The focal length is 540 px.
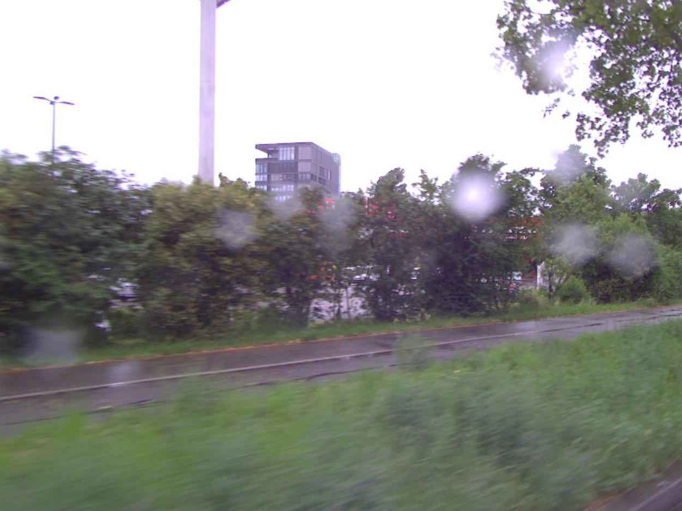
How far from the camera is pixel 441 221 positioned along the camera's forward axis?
15.9m

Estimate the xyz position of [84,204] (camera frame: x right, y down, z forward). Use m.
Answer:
(-4.55, -0.87, 10.08)

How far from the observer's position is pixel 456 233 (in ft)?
52.2

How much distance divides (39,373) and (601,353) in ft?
26.6

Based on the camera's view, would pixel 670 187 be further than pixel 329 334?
Yes

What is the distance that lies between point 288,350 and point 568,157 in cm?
3050

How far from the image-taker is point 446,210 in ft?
49.4

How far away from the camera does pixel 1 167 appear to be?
31.6 feet

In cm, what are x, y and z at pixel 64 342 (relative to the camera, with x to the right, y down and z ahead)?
(-463, 141, 949)

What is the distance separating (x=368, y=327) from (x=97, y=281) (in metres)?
5.49

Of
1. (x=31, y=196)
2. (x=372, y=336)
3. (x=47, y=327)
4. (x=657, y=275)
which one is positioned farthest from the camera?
(x=657, y=275)

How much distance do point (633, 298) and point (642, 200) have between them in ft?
65.9

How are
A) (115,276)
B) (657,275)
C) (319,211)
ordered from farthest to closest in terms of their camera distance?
(657,275), (319,211), (115,276)

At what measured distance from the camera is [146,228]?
10.2 metres

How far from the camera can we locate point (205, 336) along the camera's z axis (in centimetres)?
1049

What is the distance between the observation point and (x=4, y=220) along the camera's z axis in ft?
28.4

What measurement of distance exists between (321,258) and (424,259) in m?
2.86

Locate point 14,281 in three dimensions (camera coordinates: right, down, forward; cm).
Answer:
(-495, 39, 866)

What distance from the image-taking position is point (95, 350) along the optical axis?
9168 millimetres

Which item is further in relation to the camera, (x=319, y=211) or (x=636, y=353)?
(x=319, y=211)

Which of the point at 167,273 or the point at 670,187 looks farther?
the point at 670,187

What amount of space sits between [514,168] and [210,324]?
35.8 feet

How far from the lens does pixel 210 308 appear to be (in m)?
10.9
